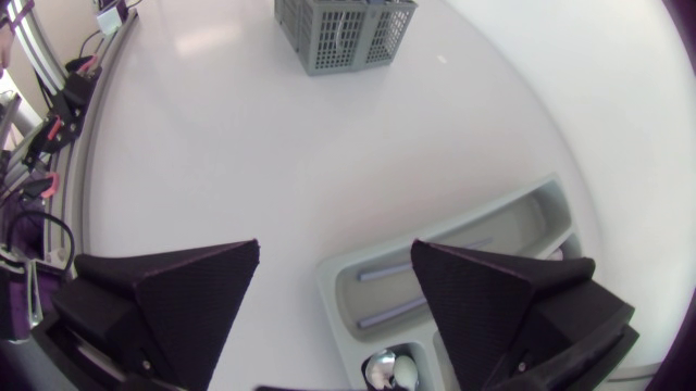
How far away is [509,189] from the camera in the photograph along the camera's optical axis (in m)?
0.300

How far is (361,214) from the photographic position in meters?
0.253

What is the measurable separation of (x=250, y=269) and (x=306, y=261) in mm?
140

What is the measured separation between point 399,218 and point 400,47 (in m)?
0.322

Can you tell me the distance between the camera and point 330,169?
268 mm

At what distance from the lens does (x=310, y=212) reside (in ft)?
0.806

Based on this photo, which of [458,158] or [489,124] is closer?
[458,158]

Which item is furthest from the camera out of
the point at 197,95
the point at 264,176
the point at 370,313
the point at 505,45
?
the point at 505,45

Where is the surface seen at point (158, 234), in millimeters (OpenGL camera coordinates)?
(-191, -54, -209)

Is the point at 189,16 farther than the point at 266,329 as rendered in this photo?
Yes

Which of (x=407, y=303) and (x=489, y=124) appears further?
(x=489, y=124)

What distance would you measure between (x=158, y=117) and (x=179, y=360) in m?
0.329

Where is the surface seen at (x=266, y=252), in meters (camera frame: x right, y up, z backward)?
(-0.068, -0.066, -0.223)

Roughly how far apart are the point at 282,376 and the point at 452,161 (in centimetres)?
31.9

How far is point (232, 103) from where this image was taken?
28.7 centimetres

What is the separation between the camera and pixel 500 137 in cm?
34.2

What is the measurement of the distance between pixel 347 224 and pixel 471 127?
24.9 cm

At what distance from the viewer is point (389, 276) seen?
23.0 cm

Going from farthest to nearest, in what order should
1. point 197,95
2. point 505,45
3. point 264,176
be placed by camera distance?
point 505,45 → point 197,95 → point 264,176

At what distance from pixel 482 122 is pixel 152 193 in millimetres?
476

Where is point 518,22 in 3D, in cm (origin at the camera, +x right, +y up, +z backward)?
(46.1, 41.2, -40.3)

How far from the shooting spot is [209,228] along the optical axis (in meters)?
0.222

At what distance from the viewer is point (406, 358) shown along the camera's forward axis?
183mm
